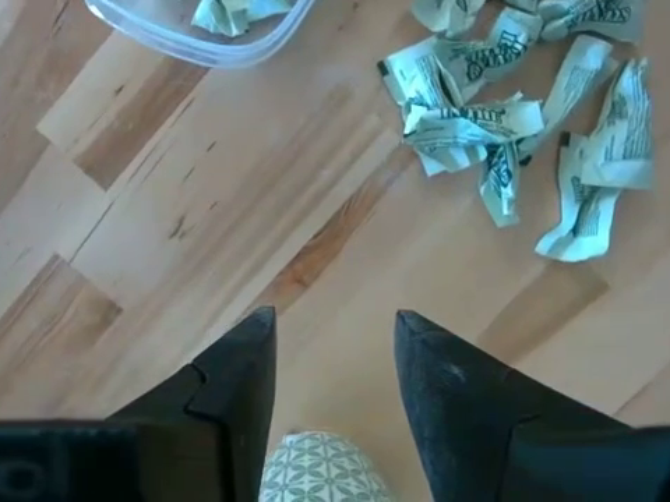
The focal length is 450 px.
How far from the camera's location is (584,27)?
0.21m

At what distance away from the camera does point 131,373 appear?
22.4cm

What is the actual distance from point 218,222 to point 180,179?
27mm

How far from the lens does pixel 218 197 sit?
8.45 inches

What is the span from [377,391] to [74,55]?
0.22 m

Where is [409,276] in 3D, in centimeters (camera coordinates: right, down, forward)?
(3.6, 1.3, 22.7)

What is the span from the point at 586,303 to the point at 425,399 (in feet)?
0.59

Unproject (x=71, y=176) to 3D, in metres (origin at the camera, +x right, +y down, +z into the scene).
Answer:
(-0.127, -0.036, 0.208)

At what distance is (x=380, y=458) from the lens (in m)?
0.24

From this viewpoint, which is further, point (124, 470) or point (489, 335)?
point (489, 335)

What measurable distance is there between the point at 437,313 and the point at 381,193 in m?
0.07

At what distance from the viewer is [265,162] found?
214mm

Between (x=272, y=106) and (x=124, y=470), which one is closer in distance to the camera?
(x=124, y=470)

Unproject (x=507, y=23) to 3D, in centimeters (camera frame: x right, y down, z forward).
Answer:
(7.3, -9.8, 20.0)

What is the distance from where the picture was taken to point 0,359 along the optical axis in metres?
0.22

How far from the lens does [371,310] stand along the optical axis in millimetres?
228

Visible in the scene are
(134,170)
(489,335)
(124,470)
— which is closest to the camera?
(124,470)

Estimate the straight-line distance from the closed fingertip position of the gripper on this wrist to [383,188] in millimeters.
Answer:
123

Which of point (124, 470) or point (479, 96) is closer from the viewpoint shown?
point (124, 470)

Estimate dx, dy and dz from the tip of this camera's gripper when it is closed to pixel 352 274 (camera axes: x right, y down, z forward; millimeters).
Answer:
(7, -9, 115)

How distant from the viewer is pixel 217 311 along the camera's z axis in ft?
0.73

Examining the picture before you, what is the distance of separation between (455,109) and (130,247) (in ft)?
0.54

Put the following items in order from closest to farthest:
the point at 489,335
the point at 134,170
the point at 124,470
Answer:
the point at 124,470
the point at 134,170
the point at 489,335

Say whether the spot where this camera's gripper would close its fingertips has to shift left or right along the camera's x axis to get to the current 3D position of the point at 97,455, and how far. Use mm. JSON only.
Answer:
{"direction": "left", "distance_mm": 20}

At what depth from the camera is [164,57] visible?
0.20 m

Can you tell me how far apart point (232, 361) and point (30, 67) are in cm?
20.5

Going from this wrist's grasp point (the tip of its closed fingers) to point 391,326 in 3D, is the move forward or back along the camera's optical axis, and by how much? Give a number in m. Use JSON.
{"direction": "forward", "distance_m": 0.120}
